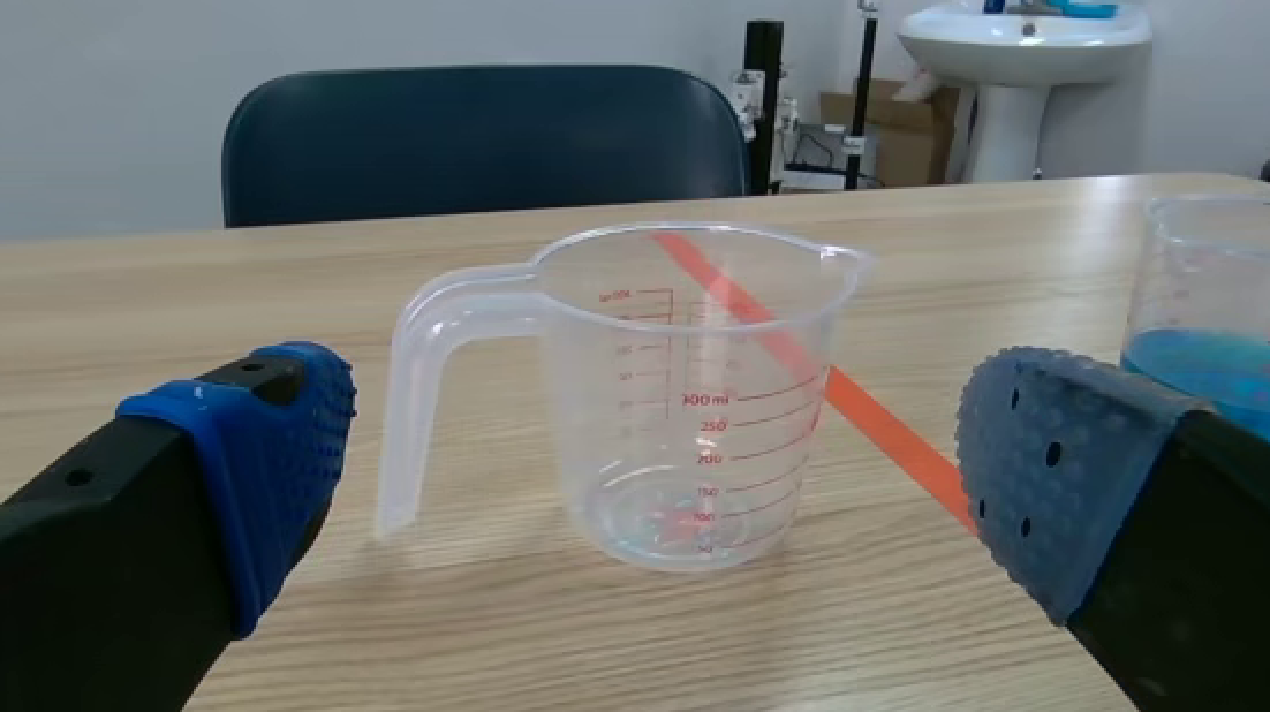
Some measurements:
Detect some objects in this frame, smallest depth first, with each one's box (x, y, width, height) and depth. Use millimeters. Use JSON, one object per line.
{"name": "clear plastic measuring cup", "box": [378, 224, 489, 347], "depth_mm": 229}
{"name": "red tape strip", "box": [655, 230, 322, 302], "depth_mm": 354}
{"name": "dark blue chair", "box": [224, 67, 525, 161], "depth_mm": 723}
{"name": "white pedestal sink", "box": [899, 0, 253, 182], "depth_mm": 2170}
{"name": "cardboard box", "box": [821, 78, 138, 109], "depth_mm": 2423}

